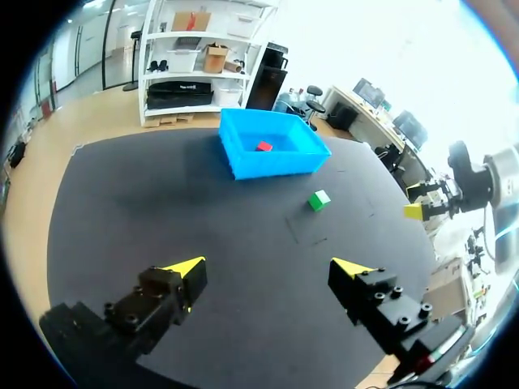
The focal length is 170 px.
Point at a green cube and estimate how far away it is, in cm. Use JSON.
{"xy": [319, 198], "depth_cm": 33.0}
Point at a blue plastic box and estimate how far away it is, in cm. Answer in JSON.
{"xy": [298, 153], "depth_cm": 32.4}
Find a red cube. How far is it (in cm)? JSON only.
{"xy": [263, 146], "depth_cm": 35.8}
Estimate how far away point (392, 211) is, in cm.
47.7
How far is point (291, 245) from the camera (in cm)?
28.2
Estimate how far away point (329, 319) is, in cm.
21.6
